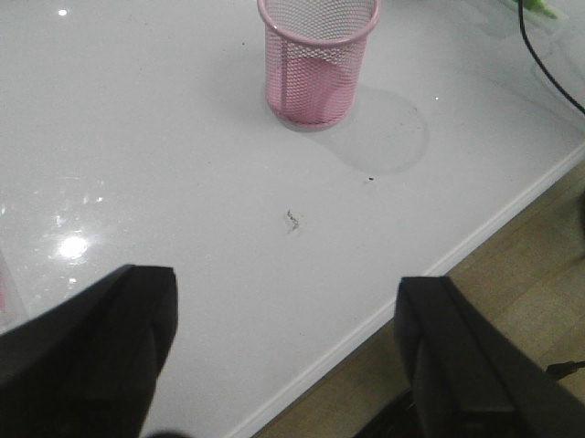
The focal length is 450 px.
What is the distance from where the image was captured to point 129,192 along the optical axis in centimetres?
35.4

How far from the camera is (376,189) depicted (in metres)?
0.36

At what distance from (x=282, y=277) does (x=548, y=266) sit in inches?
42.96

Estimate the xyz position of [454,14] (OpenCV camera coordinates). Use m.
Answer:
(0.167, -0.191, 0.467)

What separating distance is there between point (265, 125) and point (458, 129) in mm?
170

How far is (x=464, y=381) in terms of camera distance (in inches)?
2.95

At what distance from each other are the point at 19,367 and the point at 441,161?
359 mm

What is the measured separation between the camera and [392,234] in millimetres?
346

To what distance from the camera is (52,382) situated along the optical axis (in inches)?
2.84

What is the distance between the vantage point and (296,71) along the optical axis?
13.18 inches

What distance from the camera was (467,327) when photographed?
0.09m

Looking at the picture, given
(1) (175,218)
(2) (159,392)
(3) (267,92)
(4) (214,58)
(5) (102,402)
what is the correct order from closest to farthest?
(5) (102,402) < (2) (159,392) < (1) (175,218) < (3) (267,92) < (4) (214,58)

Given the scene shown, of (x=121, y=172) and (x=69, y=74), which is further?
(x=69, y=74)

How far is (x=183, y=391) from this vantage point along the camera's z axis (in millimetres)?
287

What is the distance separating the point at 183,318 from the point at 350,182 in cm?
16.6

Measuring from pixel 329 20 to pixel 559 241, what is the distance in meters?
1.12

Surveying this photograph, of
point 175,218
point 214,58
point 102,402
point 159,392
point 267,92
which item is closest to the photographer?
point 102,402

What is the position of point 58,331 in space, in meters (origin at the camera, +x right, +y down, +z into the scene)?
(-0.041, 0.023, 0.078)

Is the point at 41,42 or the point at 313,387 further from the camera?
the point at 41,42

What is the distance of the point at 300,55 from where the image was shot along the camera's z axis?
12.50 inches

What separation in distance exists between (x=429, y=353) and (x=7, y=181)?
1.209 feet

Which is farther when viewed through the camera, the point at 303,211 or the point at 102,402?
the point at 303,211

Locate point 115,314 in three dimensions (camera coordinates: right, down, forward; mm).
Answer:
(-36, 23, 91)
